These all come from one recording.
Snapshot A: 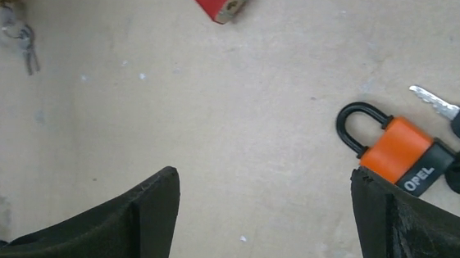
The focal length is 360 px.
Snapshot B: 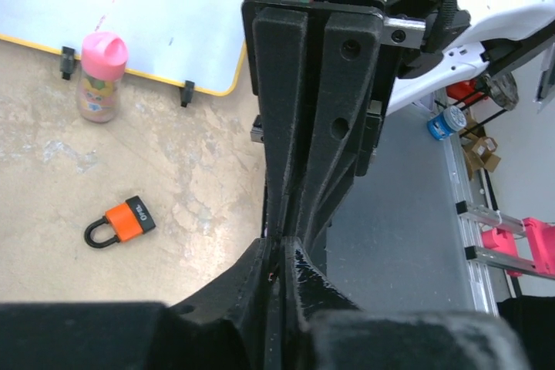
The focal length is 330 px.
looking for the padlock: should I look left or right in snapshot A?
right
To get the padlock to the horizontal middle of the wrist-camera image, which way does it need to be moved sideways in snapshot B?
right
